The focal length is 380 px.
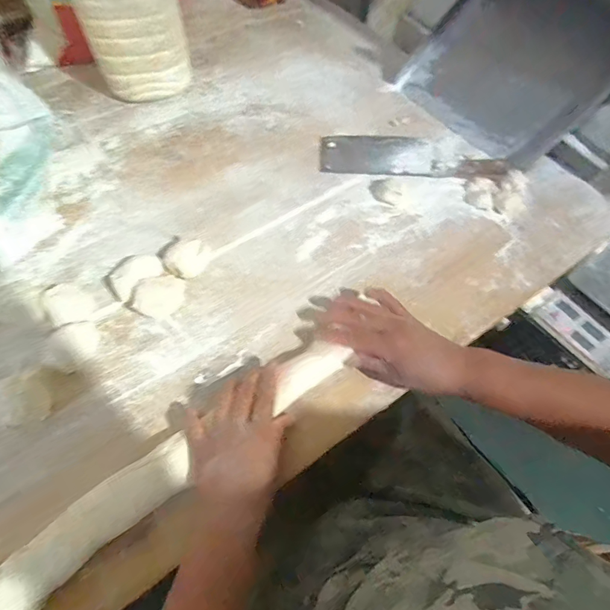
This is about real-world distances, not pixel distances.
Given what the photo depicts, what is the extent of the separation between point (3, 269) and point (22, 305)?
8.9 cm

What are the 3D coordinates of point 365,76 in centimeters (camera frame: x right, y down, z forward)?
(11.9, -44.9, 74.3)

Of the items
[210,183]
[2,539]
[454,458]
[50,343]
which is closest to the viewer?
[2,539]

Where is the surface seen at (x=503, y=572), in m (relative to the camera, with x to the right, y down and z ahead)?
(0.126, 0.171, 0.241)

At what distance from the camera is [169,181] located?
1.920 ft

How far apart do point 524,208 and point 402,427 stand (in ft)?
1.249

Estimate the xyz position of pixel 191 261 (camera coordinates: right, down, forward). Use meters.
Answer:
(-0.150, -0.057, 0.498)

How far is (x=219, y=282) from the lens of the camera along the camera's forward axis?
0.503m

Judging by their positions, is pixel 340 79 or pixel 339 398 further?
pixel 340 79

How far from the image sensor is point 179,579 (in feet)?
1.018

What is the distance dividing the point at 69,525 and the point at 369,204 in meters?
0.529

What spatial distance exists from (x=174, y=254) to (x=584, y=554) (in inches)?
19.10

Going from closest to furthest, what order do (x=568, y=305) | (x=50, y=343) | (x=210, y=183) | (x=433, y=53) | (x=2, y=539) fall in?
(x=2, y=539), (x=50, y=343), (x=210, y=183), (x=433, y=53), (x=568, y=305)

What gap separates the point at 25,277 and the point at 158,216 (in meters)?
0.185

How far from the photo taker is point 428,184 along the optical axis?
59.2 cm

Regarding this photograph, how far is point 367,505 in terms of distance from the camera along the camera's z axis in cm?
45.1

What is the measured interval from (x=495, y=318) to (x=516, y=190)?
235 mm

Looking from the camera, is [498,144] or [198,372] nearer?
[198,372]

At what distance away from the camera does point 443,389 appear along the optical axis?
15.73 inches

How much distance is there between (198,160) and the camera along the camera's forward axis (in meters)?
0.616

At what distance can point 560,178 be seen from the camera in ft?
2.069

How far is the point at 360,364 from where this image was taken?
1.435ft

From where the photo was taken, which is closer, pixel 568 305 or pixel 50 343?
pixel 50 343
